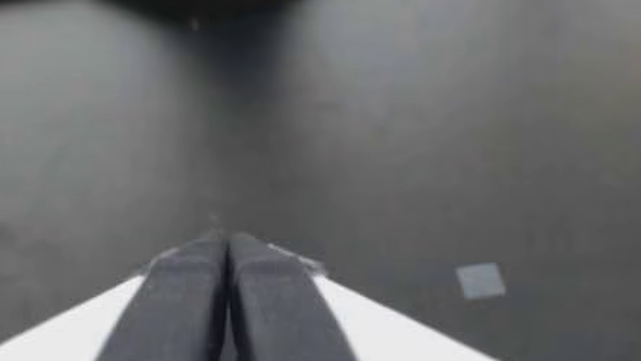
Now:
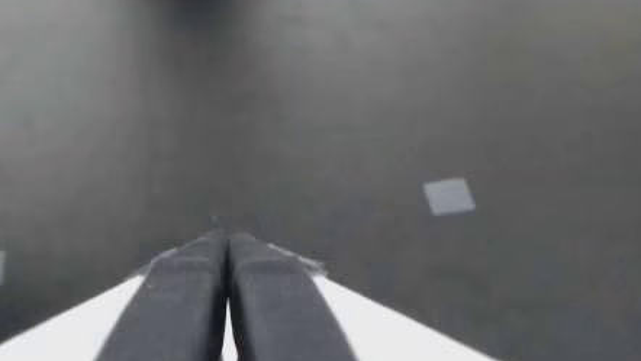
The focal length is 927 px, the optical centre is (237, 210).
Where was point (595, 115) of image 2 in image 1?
[621, 203]
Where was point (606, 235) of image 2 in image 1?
[632, 321]
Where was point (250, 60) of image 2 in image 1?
[290, 146]
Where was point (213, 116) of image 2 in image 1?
[255, 200]
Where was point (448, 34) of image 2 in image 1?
[479, 122]
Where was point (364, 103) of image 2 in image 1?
[399, 189]
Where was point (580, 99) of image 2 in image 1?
[607, 187]
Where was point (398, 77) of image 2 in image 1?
[431, 164]
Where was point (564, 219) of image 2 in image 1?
[591, 304]
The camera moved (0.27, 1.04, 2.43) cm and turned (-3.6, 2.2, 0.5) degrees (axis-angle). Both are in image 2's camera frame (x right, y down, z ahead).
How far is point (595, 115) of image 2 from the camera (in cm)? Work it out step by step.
Match in image 1: (621, 203)
Lens distortion: small
With the camera's turn undone = (621, 203) rotated by (3.6, -2.2, -0.5) degrees = (581, 142)
Disparity in y = 142 - 115 = 27 px
Pixels from centre = 142 - 210 = -68 px
Depth = (focal length * move down - pixels from centre * move ahead) / disparity = (927 * 1.04 - (-68) * 2.43) / 27 = (964.08 - (-165.24)) / 27 = 1129.32 / 27 = 41.8 cm
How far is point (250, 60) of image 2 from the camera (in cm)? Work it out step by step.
Match in image 1: (290, 146)
Lens distortion: small
With the camera's turn undone = (290, 146) rotated by (3.6, -2.2, -0.5) degrees = (254, 87)
Disparity in y = 87 - 60 = 27 px
Pixels from centre = 87 - 210 = -123 px
Depth = (focal length * move down - pixels from centre * move ahead) / disparity = (927 * 1.04 - (-123) * 2.43) / 27 = (964.08 - (-298.89)) / 27 = 1262.97 / 27 = 46.8 cm
